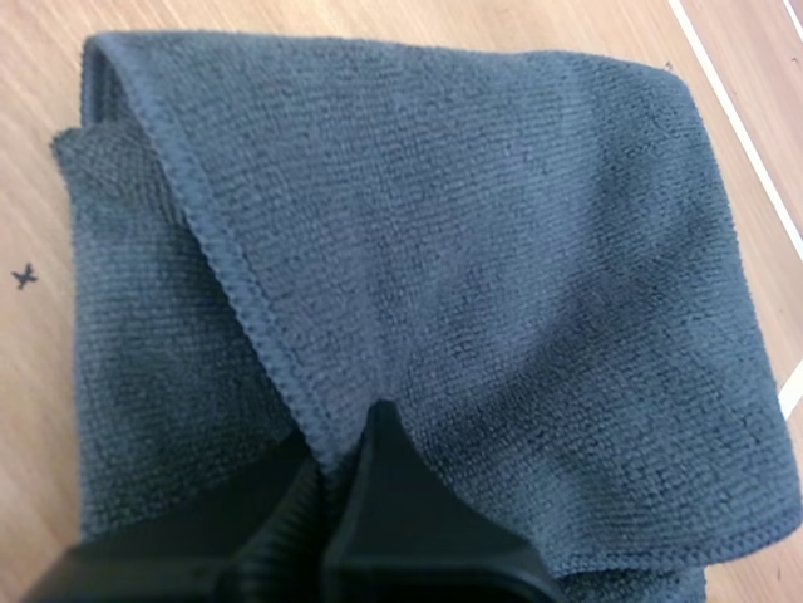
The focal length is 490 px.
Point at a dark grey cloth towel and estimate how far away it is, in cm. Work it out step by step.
Position in the image: (503, 251)
Opposite edges: (76, 297), (761, 339)
Span in pixels = sqrt((761 - 76)^2 + (339 - 297)^2) = 686 px
Physical span ≈ 17.6 cm
Distance from the camera = focal length * physical span / span in pixels = 490 * 17.6 / 686 = 12.6 cm
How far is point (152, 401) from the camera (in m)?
0.10
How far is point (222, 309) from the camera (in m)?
0.11
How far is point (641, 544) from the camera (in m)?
0.12
